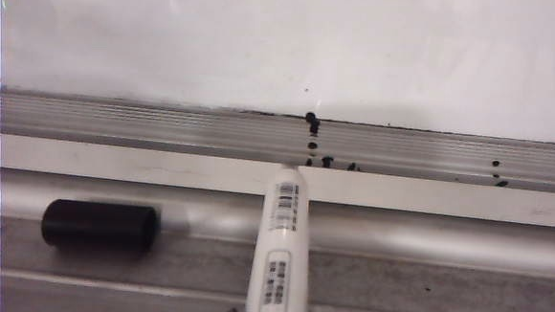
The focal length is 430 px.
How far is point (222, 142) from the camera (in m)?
0.152
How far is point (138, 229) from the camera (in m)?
0.140
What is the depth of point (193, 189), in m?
0.160
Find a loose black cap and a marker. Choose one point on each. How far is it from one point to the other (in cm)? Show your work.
Loose black cap: pixel (100, 225), depth ~ 14.0 cm
Marker: pixel (278, 284), depth ~ 10.8 cm
Offset in the image plane ~ 6.0 cm
Depth offset = 14.0 - 10.8 = 3.2 cm
Distance = sqrt(offset in the image plane**2 + depth offset**2) = sqrt(6.0**2 + 3.2**2) = 6.8 cm
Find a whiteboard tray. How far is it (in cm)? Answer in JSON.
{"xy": [459, 256], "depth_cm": 15.1}
